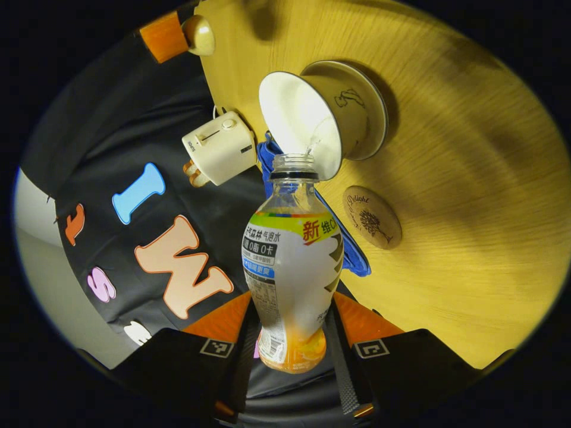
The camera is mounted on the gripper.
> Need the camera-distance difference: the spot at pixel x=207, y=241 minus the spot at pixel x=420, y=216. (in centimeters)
51.6 cm.
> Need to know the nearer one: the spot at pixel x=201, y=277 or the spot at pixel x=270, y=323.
The spot at pixel x=270, y=323.
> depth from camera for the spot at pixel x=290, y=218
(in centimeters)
8.5 cm.
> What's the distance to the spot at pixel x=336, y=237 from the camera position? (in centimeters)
8.9 cm.
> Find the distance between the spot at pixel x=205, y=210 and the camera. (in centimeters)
67.0 cm.
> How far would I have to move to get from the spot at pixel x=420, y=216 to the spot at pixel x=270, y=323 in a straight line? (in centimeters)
14.9 cm.
